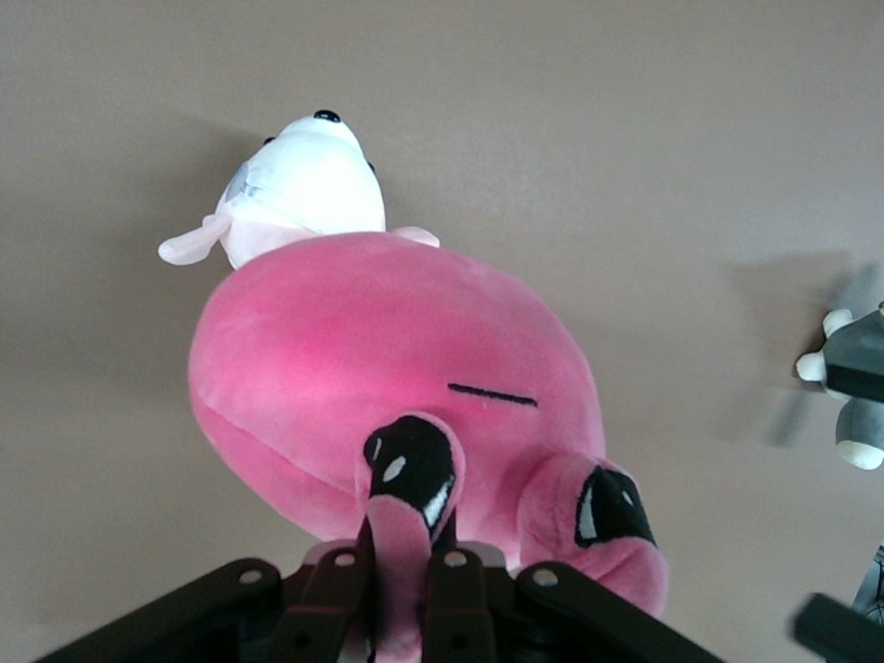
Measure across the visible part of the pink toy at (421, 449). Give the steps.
Physical size ≈ 12.6 cm
Edge pixels: (275, 507), (593, 382)
Size in the image = √((593 - 275)² + (507 - 382)²) = 342 px
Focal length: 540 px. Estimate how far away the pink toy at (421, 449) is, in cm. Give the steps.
Depth = focal length · physical size / size in the image = 540 · 12.6 / 342 = 19.9 cm
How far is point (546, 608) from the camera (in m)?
0.10
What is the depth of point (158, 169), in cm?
41.3
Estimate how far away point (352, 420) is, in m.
0.18
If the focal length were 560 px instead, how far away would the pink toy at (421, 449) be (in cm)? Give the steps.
Depth = focal length · physical size / size in the image = 560 · 12.6 / 342 = 20.6 cm
